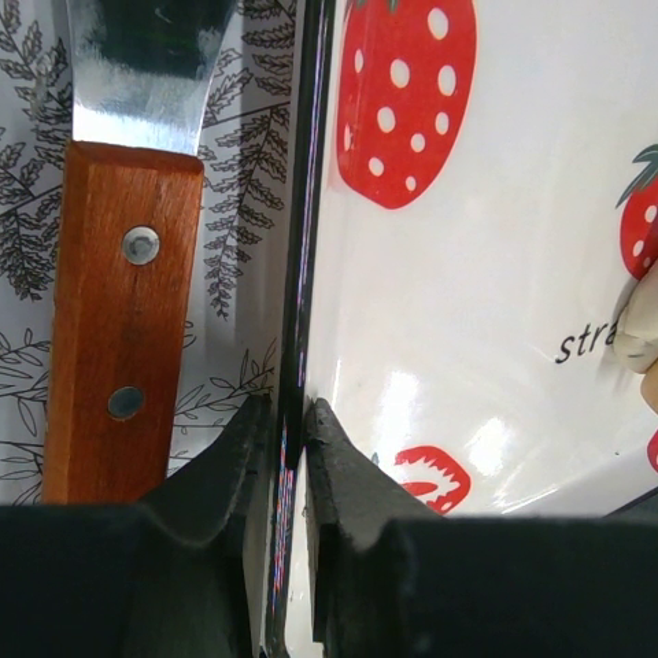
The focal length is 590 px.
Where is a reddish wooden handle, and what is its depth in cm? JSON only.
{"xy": [130, 185], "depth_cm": 9.4}
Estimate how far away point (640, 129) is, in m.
0.17
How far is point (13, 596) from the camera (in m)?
0.03
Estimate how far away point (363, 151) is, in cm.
12.8
